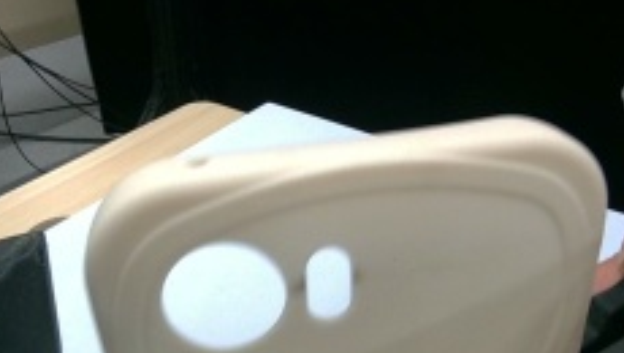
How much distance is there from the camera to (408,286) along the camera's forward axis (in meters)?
0.077

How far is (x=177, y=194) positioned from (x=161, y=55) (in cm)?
143.5

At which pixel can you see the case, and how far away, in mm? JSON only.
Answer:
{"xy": [400, 291], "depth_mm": 77}

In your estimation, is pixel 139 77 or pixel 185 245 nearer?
pixel 185 245

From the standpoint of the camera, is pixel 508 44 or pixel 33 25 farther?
pixel 33 25

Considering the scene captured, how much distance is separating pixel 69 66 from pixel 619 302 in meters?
2.216

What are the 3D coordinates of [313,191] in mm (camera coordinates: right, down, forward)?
(0, 2, 68)

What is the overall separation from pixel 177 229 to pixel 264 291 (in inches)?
12.16

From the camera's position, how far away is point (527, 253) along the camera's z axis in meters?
0.079

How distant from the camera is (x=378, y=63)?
3.773ft

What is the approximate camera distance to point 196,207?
0.065 metres

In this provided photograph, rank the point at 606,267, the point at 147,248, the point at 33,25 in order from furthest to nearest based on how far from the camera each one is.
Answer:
the point at 33,25 → the point at 606,267 → the point at 147,248

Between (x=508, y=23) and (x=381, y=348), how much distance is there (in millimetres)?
967

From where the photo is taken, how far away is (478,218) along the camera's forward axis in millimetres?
75

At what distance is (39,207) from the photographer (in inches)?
18.53

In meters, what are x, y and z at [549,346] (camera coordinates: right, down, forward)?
(0.035, 0.025, 0.088)

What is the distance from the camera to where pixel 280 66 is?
51.72 inches

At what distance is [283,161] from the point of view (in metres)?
0.068
